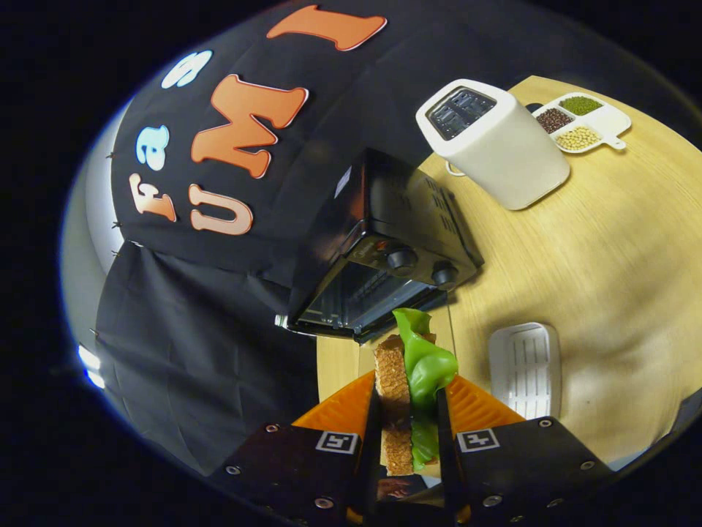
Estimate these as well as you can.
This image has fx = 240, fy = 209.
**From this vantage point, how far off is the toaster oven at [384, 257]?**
262 millimetres

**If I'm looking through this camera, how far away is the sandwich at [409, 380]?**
108 millimetres

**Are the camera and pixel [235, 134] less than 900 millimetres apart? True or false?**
true

